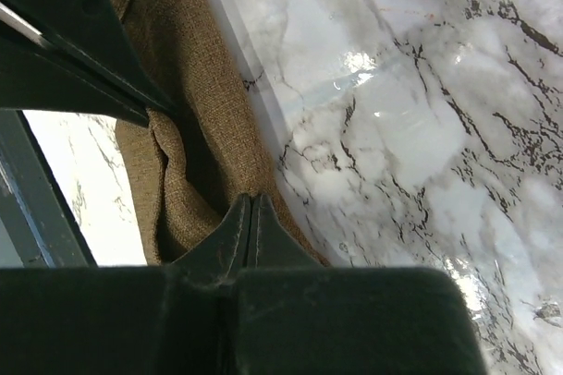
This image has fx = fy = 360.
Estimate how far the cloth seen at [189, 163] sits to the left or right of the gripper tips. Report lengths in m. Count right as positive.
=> -0.029
